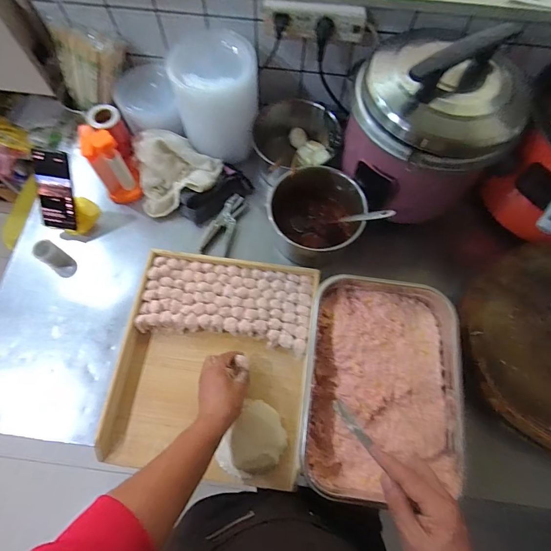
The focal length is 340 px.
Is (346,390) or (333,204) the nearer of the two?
(346,390)

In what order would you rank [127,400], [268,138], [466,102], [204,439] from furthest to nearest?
[268,138] > [127,400] > [466,102] > [204,439]

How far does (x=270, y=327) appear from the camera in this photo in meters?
0.65

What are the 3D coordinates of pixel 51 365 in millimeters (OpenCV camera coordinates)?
(-434, 174, 664)

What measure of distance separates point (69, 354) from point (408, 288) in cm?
67.3

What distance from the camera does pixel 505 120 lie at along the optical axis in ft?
1.79

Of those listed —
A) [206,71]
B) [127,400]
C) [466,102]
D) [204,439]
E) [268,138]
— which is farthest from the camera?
[268,138]

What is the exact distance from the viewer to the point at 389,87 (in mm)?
577

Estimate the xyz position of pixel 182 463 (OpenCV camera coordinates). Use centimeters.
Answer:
(-11.7, 23.8, 43.2)

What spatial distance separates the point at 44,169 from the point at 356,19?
0.65 metres

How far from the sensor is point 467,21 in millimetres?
611

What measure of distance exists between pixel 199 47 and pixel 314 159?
1.094 ft

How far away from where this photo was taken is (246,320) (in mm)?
654

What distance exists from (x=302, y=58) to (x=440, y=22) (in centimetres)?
26.2

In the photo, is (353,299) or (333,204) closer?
(353,299)

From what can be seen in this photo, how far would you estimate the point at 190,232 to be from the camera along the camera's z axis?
2.528 feet

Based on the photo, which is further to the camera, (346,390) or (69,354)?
(69,354)

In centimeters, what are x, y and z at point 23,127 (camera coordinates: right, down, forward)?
(-83.5, -49.0, 113.4)

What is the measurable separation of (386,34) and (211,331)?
65.5 cm

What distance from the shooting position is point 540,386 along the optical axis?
23.90 inches

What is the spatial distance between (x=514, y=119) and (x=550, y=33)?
0.20m

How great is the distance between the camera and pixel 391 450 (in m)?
0.54

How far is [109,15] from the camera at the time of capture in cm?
68.0
